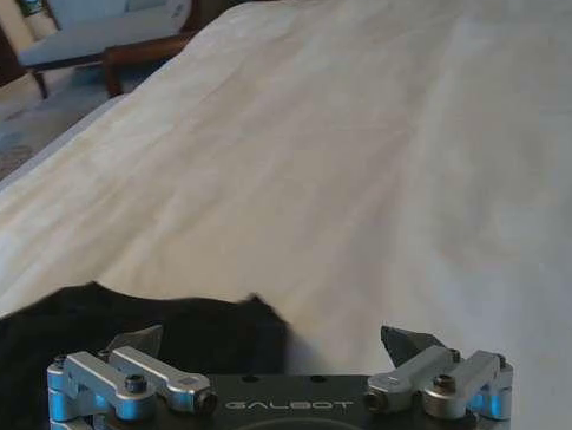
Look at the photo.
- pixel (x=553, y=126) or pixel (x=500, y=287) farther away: Pixel (x=553, y=126)
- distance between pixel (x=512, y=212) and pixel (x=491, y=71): 31 cm
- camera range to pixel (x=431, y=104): 63 cm
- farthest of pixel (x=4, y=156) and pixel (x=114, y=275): Pixel (x=4, y=156)
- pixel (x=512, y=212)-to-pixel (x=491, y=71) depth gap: 23 cm
